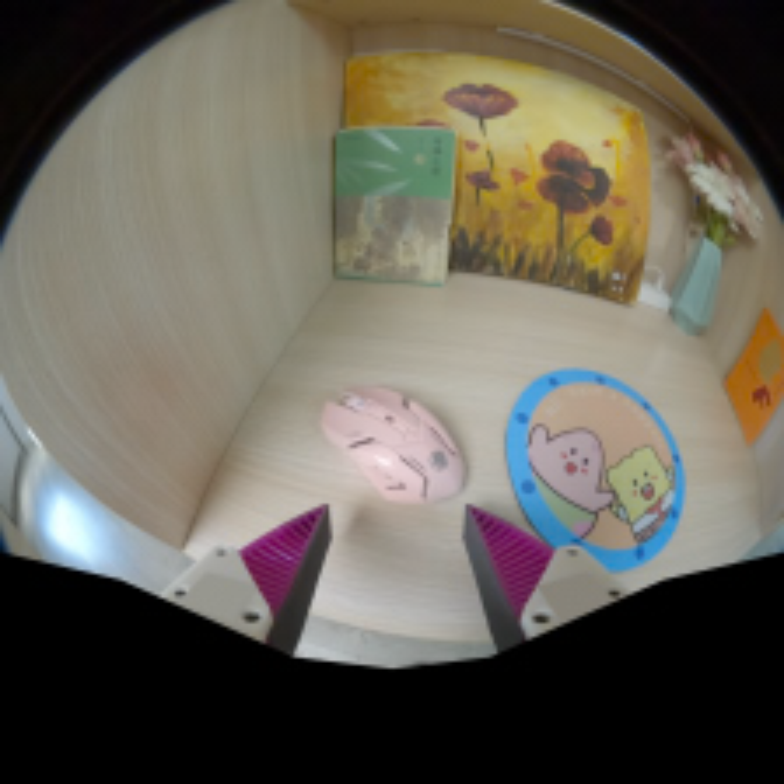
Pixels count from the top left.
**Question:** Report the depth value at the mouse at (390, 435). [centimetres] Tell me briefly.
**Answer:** The mouse at (390, 435) sits 20.6 cm from the camera.

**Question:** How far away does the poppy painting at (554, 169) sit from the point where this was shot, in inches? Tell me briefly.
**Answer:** In camera coordinates, the poppy painting at (554, 169) has a depth of 11.9 in.

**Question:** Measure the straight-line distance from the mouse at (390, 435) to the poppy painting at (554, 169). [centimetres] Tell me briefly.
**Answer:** From the mouse at (390, 435) to the poppy painting at (554, 169) it is 43.2 cm.

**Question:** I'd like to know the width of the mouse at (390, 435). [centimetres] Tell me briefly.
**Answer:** The breadth of the mouse at (390, 435) is about 6.3 cm.

